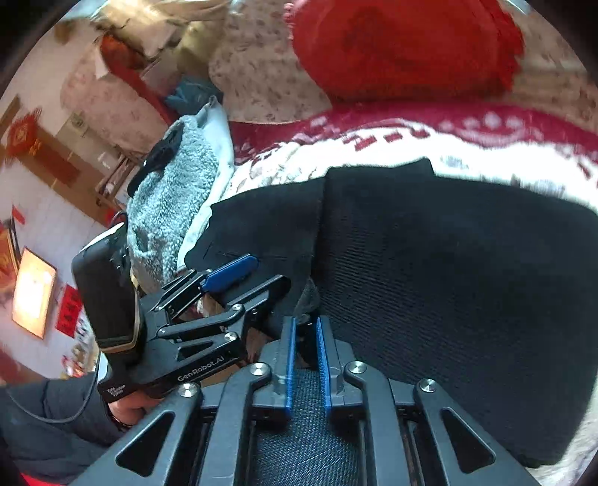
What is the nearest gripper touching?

Its blue-edged jaws appear to be at a piece of black fabric.

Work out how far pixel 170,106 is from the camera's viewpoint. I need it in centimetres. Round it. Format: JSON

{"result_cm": 74}

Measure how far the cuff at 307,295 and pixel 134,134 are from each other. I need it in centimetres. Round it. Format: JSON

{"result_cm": 166}

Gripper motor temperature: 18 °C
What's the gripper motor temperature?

The gripper motor temperature is 18 °C.

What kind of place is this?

It looks like a lived-in room in a home, with patterned covers and a bright window or screen.

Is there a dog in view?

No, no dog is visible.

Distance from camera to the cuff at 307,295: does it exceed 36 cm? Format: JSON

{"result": false}

